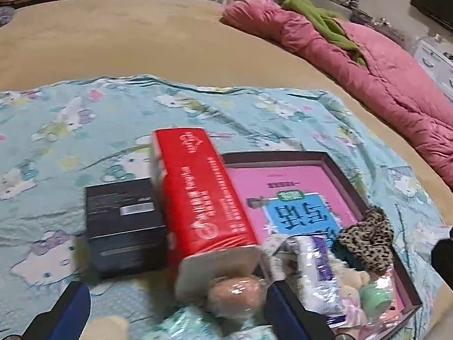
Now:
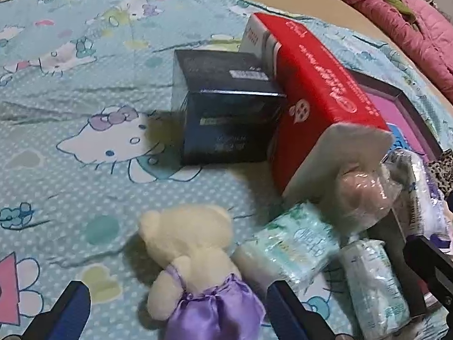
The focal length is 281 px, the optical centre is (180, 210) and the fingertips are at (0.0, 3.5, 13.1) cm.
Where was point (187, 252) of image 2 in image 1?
out of view
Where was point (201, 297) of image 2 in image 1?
out of view
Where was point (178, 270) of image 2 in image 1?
out of view
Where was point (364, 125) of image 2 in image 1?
[220, 249]
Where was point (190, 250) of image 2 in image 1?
out of view
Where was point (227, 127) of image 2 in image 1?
[124, 254]
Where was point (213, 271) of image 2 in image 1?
out of view
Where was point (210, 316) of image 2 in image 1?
out of view
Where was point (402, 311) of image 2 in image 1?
out of view
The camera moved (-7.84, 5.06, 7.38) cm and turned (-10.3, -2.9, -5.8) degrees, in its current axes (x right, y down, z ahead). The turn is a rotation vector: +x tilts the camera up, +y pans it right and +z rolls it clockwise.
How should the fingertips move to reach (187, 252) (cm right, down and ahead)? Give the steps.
Match in image 1: out of view, so can't triangulate
Estimated depth ≈ 15.6 cm
Right of the camera = (x − centre x) × depth / focal length = (187 − 180) × 15.6 / 281 = 0.4 cm
Down from the camera = (y − centre y) × depth / focal length = (252 − 210) × 15.6 / 281 = 2.3 cm
From the fingertips = (right, down, depth) − fingertips = (0.4, 2.3, 15.6) − (0.0, 3.5, 13.1) = (0.4, -1.2, 2.5) cm
Is that point where the fingertips would close? no
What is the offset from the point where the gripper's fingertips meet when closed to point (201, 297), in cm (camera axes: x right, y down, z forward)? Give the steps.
Match in image 1: out of view, so can't triangulate
Estimated depth ≈ 14.4 cm
Right of the camera ≈ 1.1 cm
Down from the camera ≈ 4.7 cm
From the fingertips = (right, down, depth) − fingertips = (1.1, 4.7, 14.4) − (0.0, 3.5, 13.1) = (1.1, 1.2, 1.3) cm
Is that point where the fingertips would close? maybe
